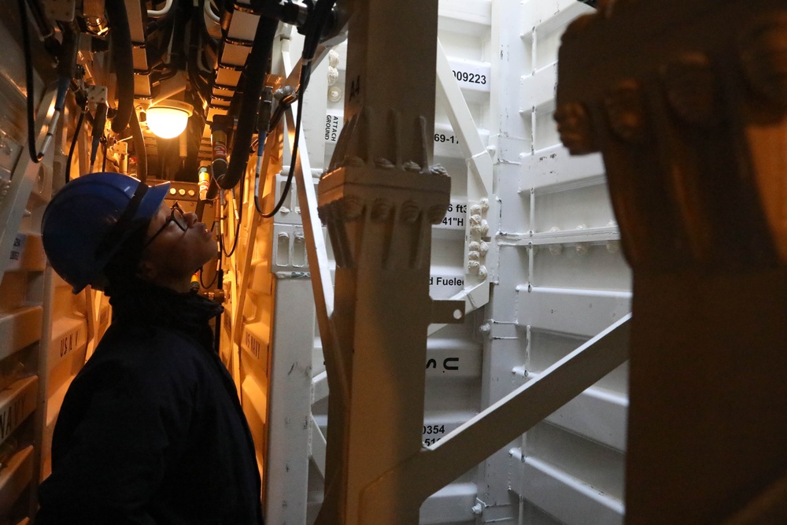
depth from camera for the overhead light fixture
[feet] About 9.0 ft.
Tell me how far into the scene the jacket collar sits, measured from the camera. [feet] I'd estimate 4.9 ft.
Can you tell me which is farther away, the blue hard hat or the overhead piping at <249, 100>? The overhead piping sits farther back.
